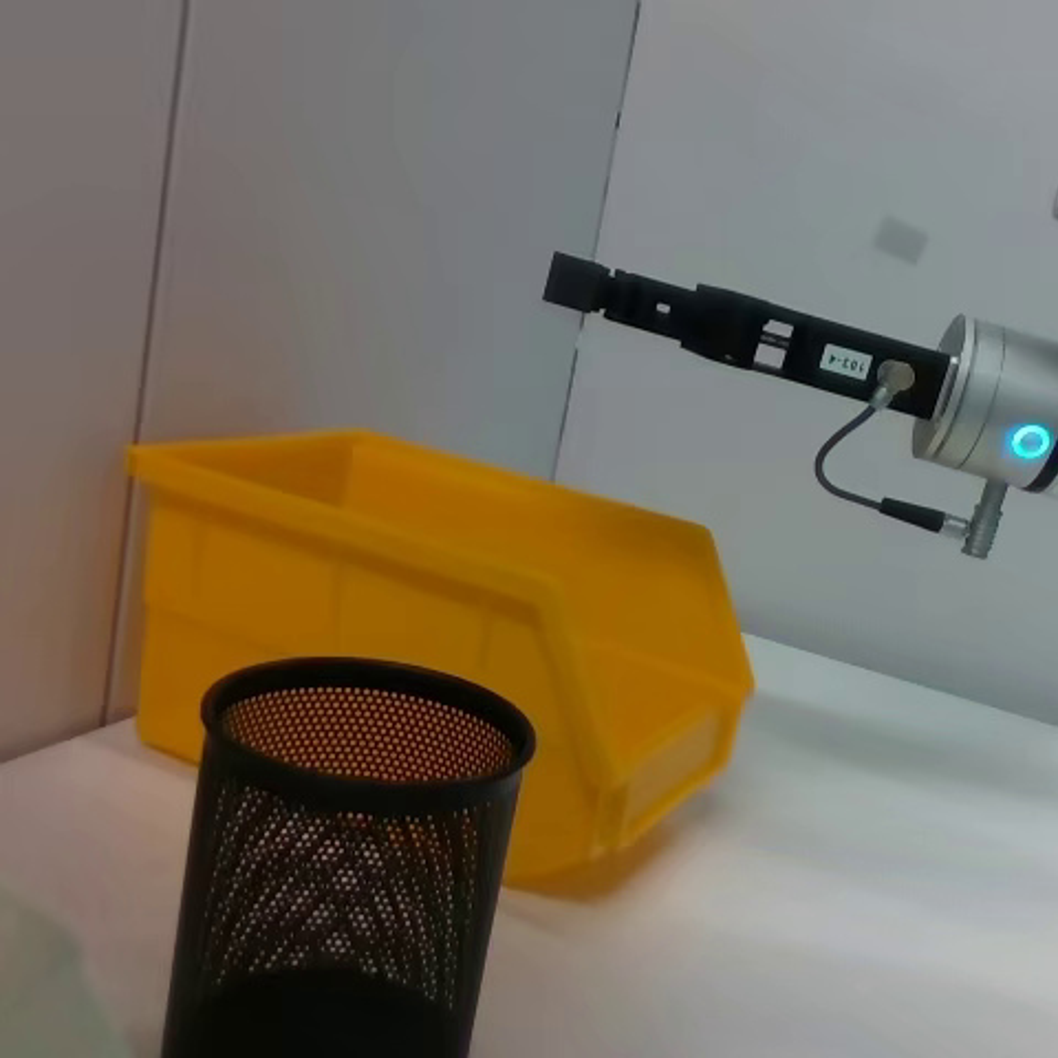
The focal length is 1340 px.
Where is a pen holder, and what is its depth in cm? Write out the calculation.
Pixel: (353, 882)
Edge pixels: (189, 849), (502, 885)
Span in pixels = √((502 - 189)² + (885 - 849)²) = 315 px
Physical span ≈ 7.7 cm
Depth = focal length × physical span / span in pixels = 1340 × 7.7 / 315 = 32.8 cm
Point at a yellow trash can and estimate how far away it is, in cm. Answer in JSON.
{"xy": [444, 576], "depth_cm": 46.5}
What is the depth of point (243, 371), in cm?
58.7
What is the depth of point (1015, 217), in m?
0.814
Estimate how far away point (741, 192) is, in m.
0.860
